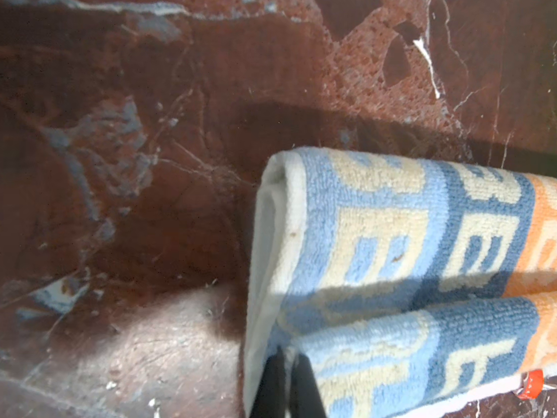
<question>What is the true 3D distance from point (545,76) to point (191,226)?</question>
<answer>Approximately 19.8 cm.</answer>
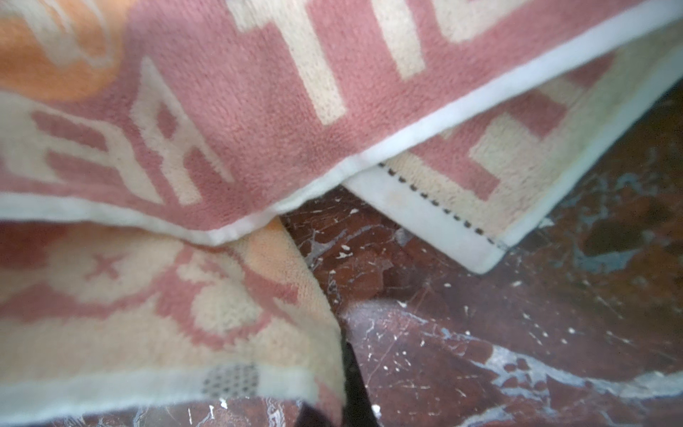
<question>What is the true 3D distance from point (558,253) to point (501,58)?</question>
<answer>Approximately 7.0 cm.</answer>
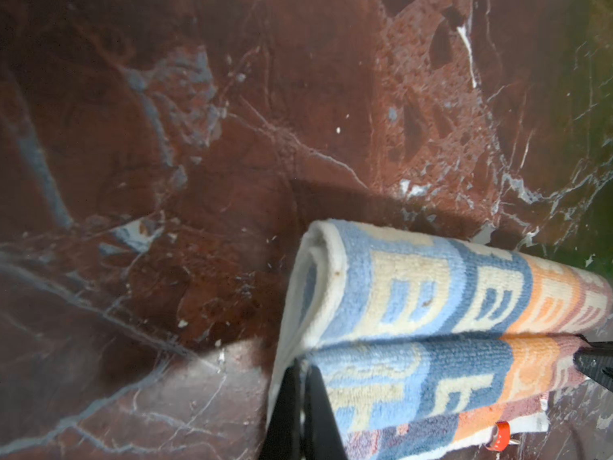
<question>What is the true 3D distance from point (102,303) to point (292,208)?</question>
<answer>Approximately 6.8 cm.</answer>
